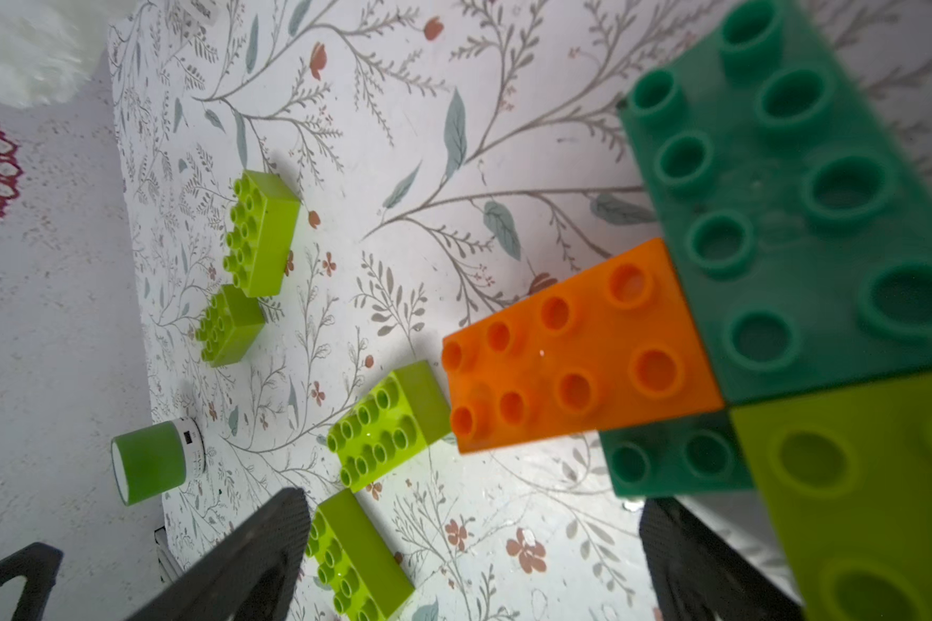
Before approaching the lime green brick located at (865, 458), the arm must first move 4.9 cm right and 5.2 cm up.
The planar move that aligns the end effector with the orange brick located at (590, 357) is 2.3 cm right and 4.7 cm up.
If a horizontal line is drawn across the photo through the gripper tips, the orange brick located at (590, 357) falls above it.
